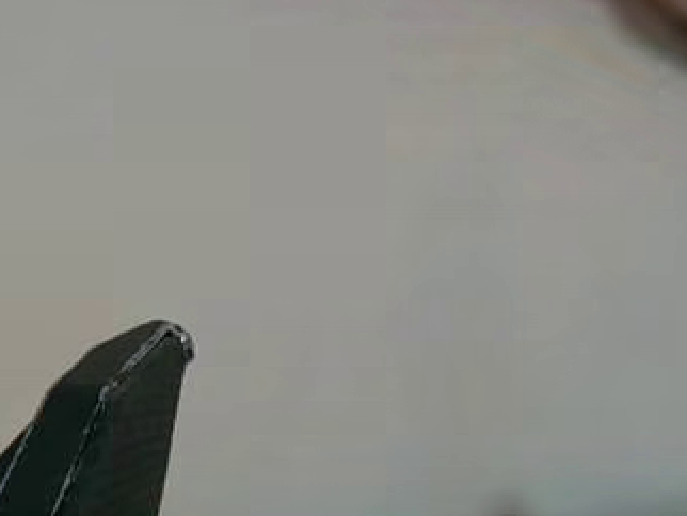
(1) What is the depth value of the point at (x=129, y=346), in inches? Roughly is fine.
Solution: 4
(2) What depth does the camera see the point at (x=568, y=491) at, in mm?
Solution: 205
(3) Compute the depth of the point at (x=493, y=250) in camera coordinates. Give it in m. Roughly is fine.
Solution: 0.24
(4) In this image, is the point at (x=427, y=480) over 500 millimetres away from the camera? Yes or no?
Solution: no
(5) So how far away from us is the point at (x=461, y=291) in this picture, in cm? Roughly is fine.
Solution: 23
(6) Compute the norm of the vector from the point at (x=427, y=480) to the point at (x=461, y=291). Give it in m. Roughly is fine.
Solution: 0.05
